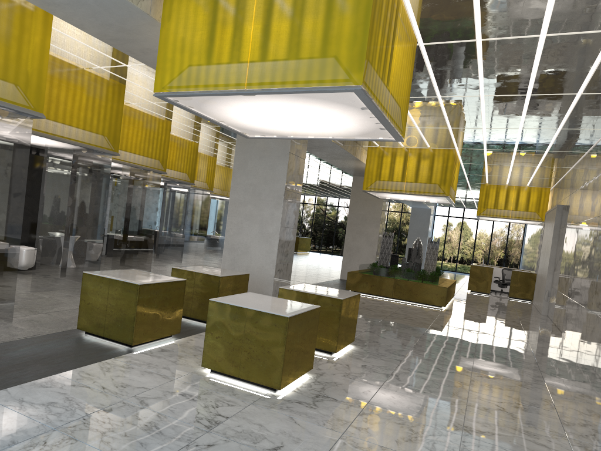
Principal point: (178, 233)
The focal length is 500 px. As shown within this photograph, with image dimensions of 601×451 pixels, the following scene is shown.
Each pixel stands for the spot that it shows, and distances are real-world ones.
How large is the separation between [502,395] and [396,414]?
2.89 m

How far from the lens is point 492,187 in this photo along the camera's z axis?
26.8m

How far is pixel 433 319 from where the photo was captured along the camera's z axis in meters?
16.0

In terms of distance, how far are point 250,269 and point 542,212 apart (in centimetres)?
2048

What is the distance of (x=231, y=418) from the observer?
6.09 meters

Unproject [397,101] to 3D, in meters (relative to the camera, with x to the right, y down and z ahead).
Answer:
(3.46, -2.08, 7.92)

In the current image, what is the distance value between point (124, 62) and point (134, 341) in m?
7.09

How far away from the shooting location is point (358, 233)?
25652 mm

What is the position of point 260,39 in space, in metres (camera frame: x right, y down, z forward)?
(1.11, -2.58, 6.69)

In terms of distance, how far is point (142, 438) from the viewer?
5270 millimetres

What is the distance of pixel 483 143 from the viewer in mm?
16946

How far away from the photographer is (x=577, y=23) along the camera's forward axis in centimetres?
744

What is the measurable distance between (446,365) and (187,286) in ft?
18.1

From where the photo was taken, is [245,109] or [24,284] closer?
[245,109]

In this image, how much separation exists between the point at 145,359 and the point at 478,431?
4770mm

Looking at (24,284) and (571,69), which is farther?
(24,284)

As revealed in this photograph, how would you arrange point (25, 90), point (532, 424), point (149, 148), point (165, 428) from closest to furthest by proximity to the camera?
point (165, 428), point (532, 424), point (25, 90), point (149, 148)

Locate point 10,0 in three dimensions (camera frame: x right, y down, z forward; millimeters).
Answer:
(-2811, -3905, 8426)

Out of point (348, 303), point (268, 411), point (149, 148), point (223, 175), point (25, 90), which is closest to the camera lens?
point (268, 411)

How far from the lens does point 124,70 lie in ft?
42.3

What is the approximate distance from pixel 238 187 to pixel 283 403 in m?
8.18

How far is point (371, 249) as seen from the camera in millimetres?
25285

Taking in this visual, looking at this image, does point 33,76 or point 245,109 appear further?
point 33,76
